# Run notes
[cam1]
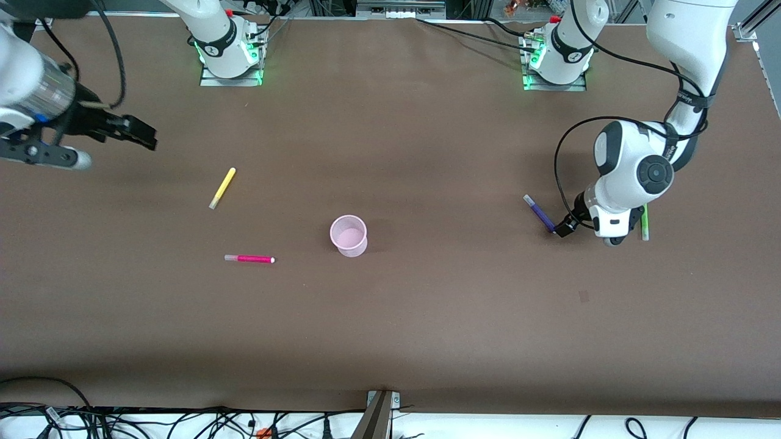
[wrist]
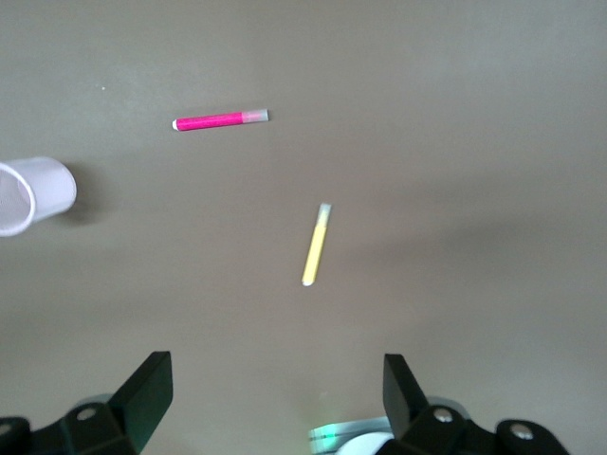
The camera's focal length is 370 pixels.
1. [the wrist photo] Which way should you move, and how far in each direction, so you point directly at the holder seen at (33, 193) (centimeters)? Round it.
left: 32 cm, up: 7 cm
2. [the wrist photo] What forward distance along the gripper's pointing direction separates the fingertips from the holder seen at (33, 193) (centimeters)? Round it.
29 cm
